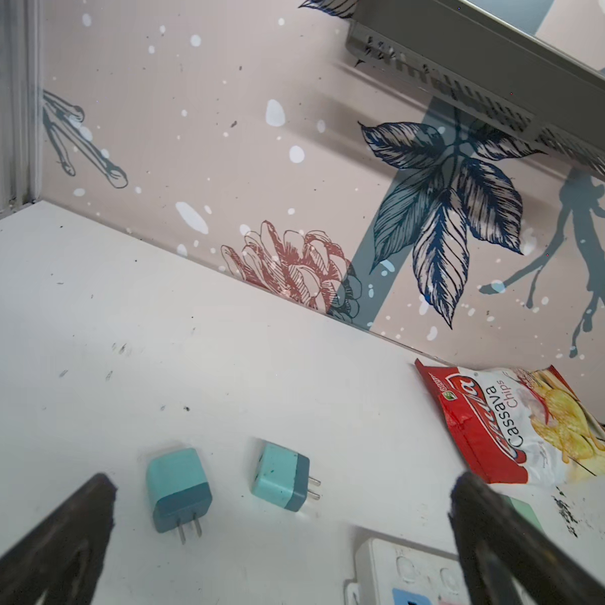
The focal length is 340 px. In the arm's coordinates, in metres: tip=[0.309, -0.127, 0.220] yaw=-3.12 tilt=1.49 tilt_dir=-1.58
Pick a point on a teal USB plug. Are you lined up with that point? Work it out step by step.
Teal USB plug: pixel (284, 480)
Spot straight below the gripper: below the image
Gap right in the image ~ 0.080 m
Gap up in the image ~ 0.121 m
Image right, in the arm's axes = (cos(yaw), sin(yaw)) = (cos(-3.12), sin(-3.12)) = (-1.000, -0.022)
Image up, in the arm's axes = (-sin(yaw), cos(yaw)) = (0.022, -1.000)
Move = gap right * image right + gap up * image up = 0.080 * (-1.000, -0.022) + 0.121 * (0.022, -1.000) = (-0.077, -0.123) m
Target = tip + move = (0.309, -0.127) + (-0.077, -0.123) = (0.232, -0.250) m
Length of the move = sqrt((-0.077)**2 + (-0.123)**2) = 0.145 m
Lined up (within 0.02 m)? 0.145 >= 0.02, so no
